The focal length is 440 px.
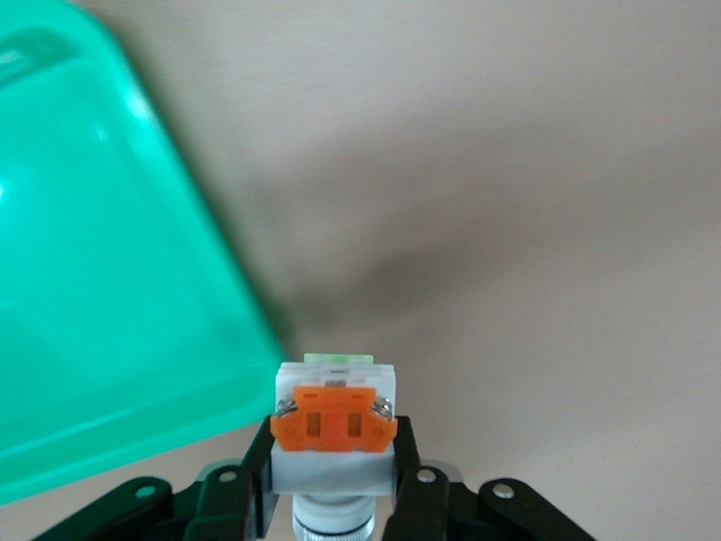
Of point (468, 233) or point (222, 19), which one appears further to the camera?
point (468, 233)

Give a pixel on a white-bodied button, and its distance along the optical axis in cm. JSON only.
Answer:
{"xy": [335, 420], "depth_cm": 12.8}

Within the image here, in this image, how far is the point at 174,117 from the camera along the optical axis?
249mm

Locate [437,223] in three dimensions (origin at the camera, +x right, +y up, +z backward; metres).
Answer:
(0.046, 0.032, -0.273)

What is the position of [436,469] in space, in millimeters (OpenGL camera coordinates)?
(20, -53, -119)

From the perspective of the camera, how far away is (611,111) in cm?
25.0

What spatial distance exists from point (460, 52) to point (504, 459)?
295 millimetres

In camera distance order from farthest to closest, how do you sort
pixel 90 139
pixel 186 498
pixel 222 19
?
pixel 90 139, pixel 222 19, pixel 186 498

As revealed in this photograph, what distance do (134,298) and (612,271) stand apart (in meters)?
0.317

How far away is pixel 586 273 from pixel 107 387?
344 millimetres

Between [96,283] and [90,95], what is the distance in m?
0.117

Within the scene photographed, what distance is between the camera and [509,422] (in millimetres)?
331

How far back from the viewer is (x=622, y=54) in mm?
239

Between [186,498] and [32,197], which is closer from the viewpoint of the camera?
[186,498]

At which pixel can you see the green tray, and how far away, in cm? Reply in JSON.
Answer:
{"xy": [103, 293], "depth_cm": 28.7}

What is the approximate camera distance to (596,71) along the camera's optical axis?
242 millimetres

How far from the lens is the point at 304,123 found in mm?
251

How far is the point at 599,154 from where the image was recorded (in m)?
0.259

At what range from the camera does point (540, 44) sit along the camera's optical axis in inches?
9.32
